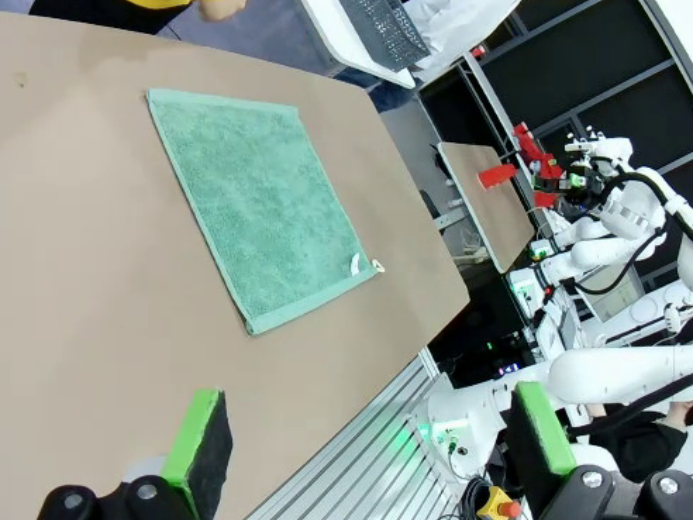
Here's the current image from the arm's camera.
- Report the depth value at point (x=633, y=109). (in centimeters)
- ~318.9 cm
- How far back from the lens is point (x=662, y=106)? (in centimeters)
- ~308.2 cm
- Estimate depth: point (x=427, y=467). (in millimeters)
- ~996 mm
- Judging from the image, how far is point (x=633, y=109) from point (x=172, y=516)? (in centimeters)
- ~391.4 cm
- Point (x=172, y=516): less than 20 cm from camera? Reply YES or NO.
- YES
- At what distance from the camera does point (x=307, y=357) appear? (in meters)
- ~0.635 m
